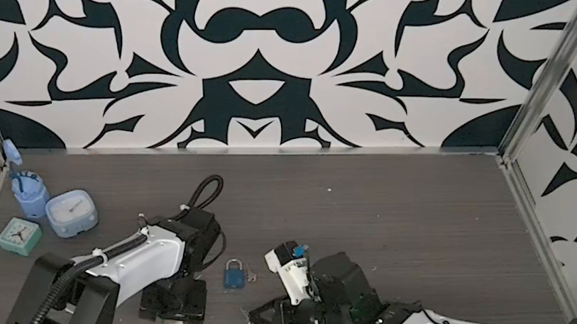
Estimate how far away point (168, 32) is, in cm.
106.0
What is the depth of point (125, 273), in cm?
59.6
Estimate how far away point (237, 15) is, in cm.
104.3
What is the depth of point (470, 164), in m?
1.260
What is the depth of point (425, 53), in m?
1.102
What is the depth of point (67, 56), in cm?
109.8
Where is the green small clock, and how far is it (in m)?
(18, 235), 1.057 m
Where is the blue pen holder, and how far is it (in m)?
(31, 193), 1.061 m
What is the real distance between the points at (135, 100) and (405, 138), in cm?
63.4
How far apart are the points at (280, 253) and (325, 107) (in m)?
0.508
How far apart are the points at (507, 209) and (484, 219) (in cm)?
9.7
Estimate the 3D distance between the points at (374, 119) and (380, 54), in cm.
17.0
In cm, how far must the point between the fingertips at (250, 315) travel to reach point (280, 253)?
12.9
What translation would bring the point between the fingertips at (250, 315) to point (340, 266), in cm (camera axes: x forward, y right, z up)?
-16.6, 11.2, 9.7
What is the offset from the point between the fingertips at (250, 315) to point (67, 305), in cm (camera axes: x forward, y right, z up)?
-29.2, -20.6, 6.9
